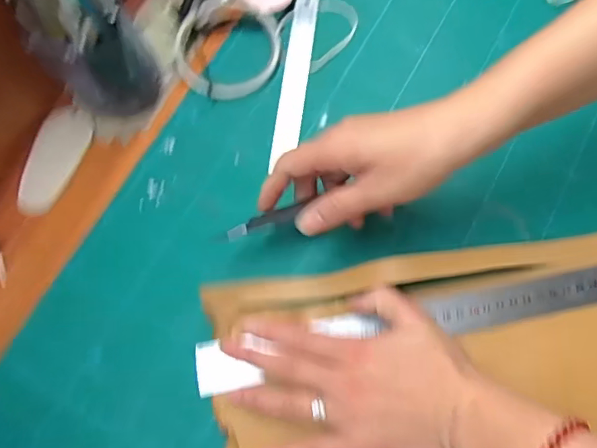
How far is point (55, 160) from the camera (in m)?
0.399
